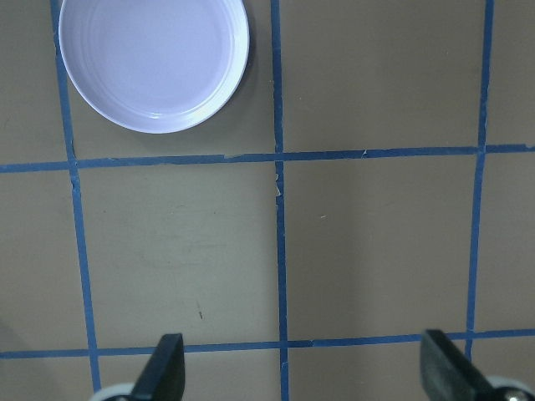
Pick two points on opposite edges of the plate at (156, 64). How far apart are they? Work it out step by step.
Physical size ≈ 19.0 cm
Edge pixels: (66, 66), (244, 66)
Size in pixels = 244 - 66 = 178 px
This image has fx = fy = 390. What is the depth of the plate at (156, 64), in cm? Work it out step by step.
Distance = focal length · physical size / size in pixels = 390 · 19.0 / 178 = 41.6 cm
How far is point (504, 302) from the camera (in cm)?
49.9
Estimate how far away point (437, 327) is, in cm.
50.2
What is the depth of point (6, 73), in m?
0.437
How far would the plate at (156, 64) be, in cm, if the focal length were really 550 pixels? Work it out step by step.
Distance = focal length · physical size / size in pixels = 550 · 19.0 / 178 = 58.7 cm
